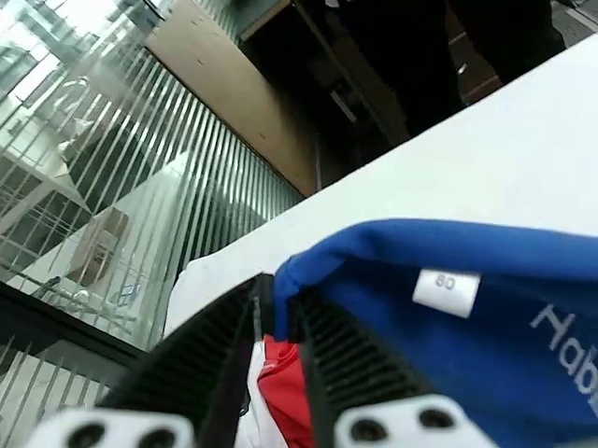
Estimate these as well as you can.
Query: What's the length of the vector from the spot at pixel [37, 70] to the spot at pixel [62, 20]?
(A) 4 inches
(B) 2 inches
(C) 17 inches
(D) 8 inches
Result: (D) 8 inches
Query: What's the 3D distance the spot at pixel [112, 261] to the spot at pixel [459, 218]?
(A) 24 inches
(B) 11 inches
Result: (A) 24 inches
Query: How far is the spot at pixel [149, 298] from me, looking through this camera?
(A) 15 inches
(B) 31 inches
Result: (B) 31 inches
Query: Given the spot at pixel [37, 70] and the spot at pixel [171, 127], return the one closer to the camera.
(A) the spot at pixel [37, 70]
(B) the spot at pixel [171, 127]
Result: (A) the spot at pixel [37, 70]
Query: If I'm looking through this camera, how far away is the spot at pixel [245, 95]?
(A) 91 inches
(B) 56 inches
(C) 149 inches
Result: (B) 56 inches
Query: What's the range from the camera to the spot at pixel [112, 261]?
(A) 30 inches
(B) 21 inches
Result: (A) 30 inches
